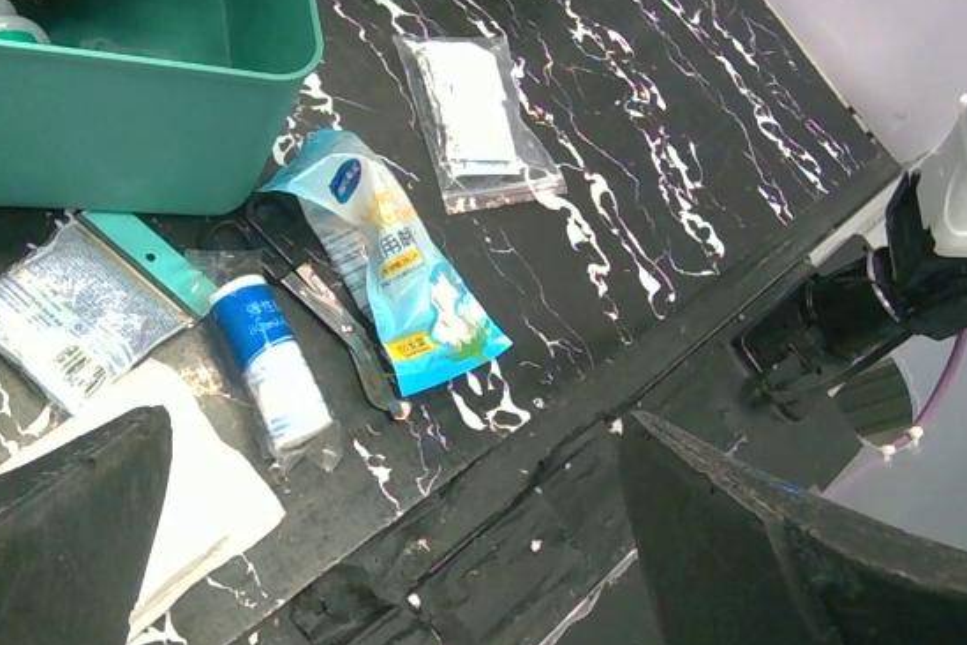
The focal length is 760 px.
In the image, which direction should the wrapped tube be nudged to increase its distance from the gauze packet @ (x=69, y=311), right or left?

right

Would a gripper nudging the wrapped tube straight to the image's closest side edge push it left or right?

left

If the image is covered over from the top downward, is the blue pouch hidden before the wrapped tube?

yes

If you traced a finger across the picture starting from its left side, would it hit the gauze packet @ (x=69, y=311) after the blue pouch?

no

